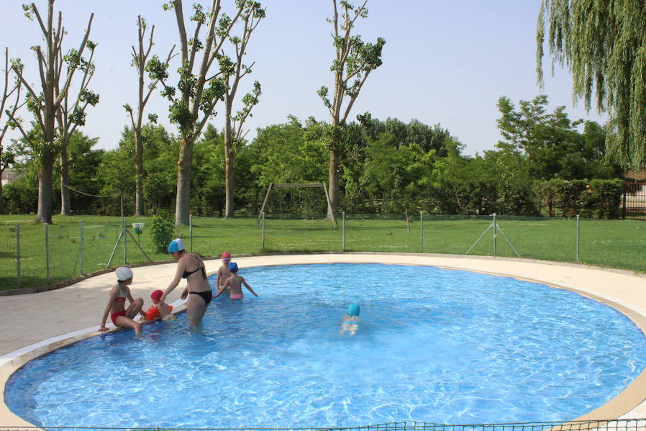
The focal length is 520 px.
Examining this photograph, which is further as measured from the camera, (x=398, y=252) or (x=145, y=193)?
(x=145, y=193)

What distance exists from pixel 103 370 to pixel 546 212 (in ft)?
118

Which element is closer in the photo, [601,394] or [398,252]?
[601,394]

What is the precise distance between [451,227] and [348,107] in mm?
12313

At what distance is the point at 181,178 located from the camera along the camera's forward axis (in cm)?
2872

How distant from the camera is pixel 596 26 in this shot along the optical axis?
1533 cm

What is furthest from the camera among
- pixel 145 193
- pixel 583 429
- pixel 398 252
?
pixel 145 193

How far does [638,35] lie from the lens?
1429cm

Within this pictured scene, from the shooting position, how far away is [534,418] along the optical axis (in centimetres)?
615

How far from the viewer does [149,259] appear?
1664cm

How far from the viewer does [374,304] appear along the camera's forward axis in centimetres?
1206

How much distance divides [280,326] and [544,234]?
62.1 ft

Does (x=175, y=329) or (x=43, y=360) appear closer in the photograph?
(x=43, y=360)

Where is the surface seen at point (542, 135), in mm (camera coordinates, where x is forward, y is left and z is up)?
(51089, -21550, 7859)

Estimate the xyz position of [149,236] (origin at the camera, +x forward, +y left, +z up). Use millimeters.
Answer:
(24282, 8124, -975)

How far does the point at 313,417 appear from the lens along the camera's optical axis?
624 centimetres

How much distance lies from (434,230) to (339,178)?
890 inches

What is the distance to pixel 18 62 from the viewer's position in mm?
44114

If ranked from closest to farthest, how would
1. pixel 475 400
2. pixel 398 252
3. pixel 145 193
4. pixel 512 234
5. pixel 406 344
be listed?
pixel 475 400
pixel 406 344
pixel 398 252
pixel 512 234
pixel 145 193

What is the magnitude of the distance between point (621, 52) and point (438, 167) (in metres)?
36.2

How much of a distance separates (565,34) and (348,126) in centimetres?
2012

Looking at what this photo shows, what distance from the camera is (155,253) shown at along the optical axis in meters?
18.7

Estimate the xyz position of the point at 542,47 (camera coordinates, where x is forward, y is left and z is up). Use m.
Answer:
(17.03, -7.18, 5.50)
